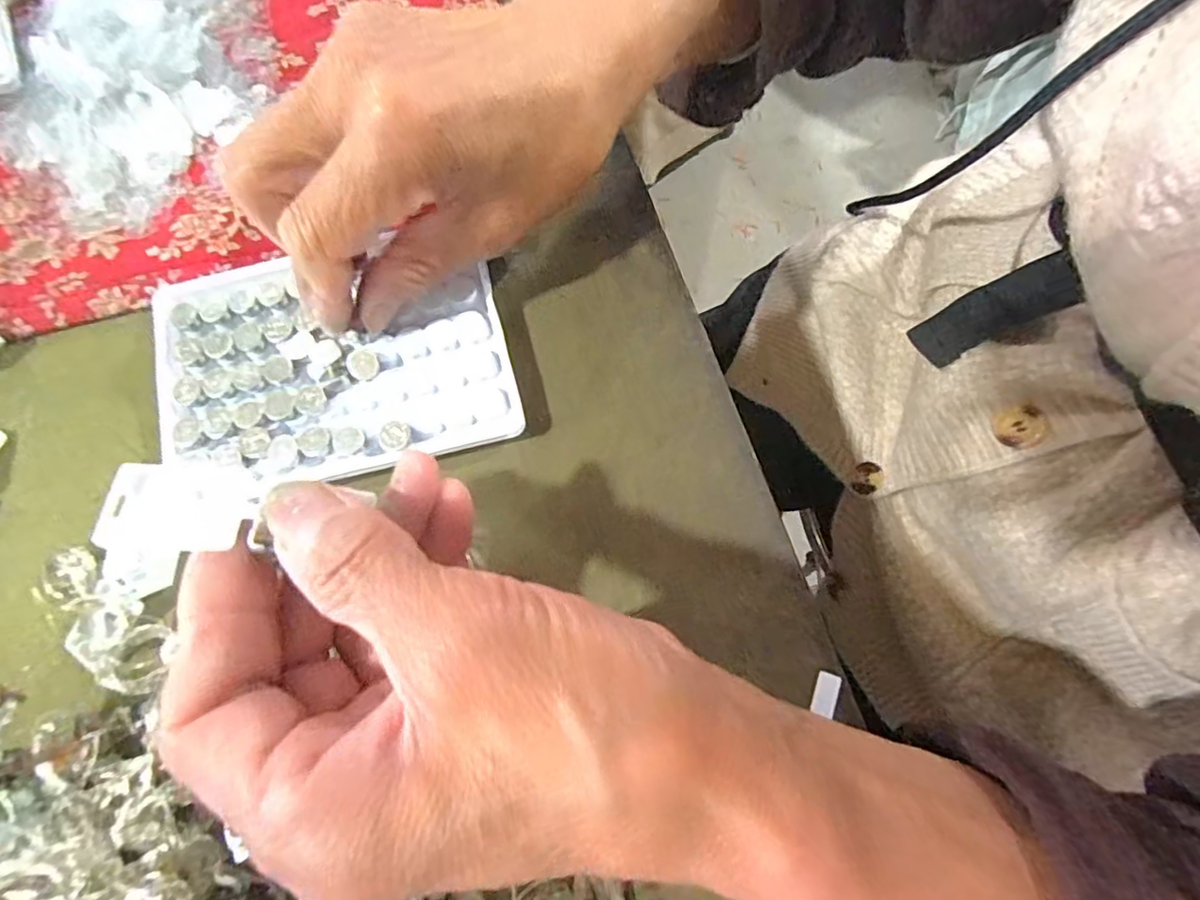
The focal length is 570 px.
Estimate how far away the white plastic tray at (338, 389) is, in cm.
21.7
